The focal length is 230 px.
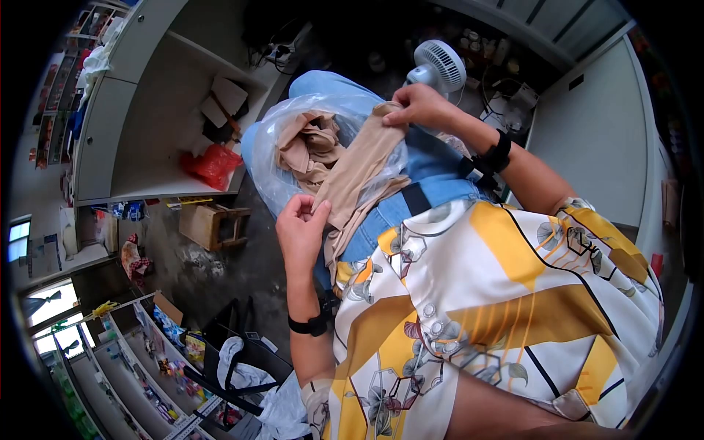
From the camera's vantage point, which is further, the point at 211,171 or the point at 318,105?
the point at 211,171

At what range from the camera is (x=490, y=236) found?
196 mm

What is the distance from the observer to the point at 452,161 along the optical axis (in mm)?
350

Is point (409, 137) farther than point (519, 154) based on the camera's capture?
Yes

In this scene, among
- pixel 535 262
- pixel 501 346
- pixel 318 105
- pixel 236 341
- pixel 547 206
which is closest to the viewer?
pixel 501 346

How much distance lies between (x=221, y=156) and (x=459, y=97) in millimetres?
1259

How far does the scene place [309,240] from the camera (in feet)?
1.050

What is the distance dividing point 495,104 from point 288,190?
108.8 cm

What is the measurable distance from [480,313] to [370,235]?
189mm

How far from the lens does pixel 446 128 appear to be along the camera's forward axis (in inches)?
11.03

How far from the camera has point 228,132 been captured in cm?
102.7

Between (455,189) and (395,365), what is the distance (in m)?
0.252

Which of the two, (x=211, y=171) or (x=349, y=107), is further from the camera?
(x=211, y=171)

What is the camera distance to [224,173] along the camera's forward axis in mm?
1043

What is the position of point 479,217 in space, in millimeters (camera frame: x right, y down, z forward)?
(131, -10, 213)

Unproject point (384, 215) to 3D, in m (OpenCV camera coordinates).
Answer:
(0.043, -0.016, 0.322)

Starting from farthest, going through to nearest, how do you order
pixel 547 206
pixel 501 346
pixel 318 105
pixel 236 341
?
pixel 236 341 > pixel 318 105 > pixel 547 206 > pixel 501 346

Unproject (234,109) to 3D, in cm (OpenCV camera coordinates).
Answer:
(-65.4, -63.8, 98.5)

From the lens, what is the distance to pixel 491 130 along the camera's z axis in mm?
257

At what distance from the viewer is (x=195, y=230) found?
0.967 meters

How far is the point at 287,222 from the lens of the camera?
0.322 meters

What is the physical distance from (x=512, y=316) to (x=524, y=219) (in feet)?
0.335

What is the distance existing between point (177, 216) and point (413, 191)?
1.882m
